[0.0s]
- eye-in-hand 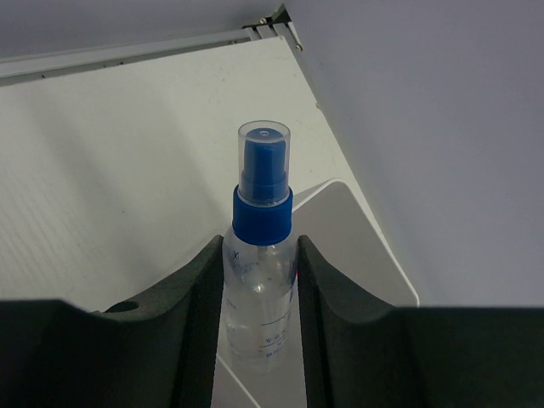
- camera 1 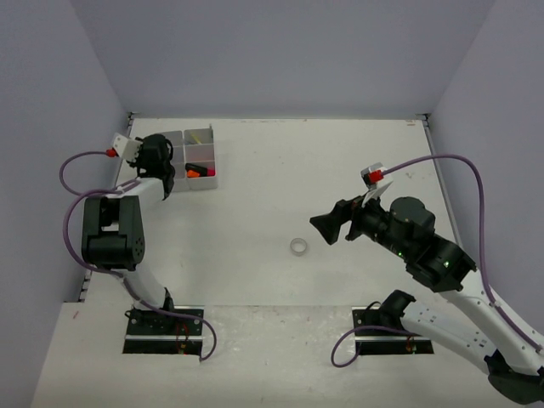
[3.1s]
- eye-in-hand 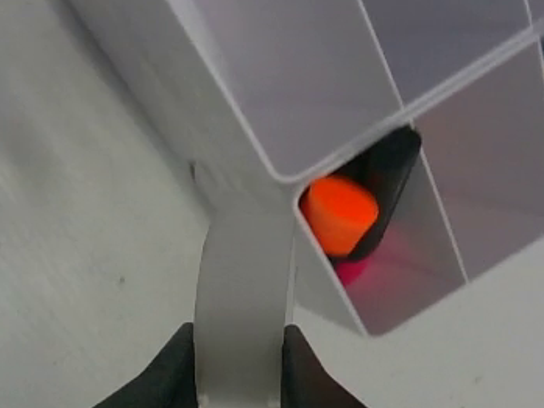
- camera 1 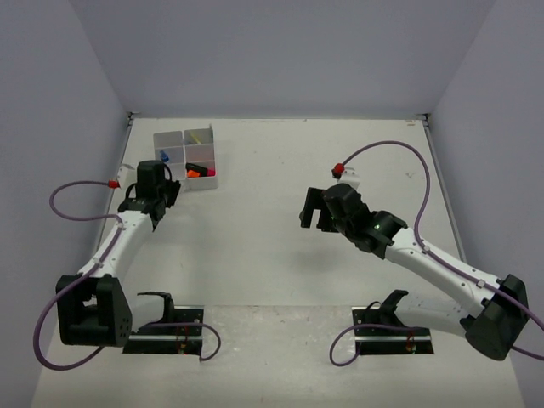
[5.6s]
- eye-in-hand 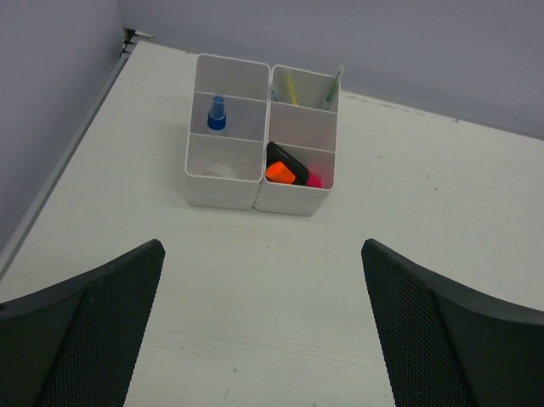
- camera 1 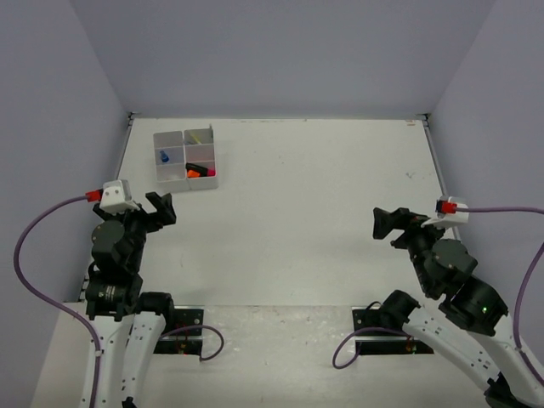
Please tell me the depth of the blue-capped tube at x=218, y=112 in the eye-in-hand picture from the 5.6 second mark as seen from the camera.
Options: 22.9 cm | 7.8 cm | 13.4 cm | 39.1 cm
39.1 cm

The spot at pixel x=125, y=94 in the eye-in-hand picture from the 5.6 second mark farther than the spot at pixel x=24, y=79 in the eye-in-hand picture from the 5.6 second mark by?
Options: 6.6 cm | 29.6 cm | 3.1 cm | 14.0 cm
14.0 cm

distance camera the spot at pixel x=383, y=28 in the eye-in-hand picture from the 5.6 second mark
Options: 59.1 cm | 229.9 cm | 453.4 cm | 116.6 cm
59.1 cm

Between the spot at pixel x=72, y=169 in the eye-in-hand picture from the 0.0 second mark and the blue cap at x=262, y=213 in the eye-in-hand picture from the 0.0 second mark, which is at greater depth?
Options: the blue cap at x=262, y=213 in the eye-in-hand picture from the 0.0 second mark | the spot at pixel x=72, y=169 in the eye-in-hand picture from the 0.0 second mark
the spot at pixel x=72, y=169 in the eye-in-hand picture from the 0.0 second mark

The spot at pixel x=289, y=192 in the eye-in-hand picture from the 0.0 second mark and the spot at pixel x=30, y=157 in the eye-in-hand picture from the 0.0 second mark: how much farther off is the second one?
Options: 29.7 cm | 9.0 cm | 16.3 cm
9.0 cm

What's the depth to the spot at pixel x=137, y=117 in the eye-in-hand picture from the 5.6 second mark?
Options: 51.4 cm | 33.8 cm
51.4 cm

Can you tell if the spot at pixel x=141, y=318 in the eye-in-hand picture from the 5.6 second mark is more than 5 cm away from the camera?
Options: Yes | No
Yes

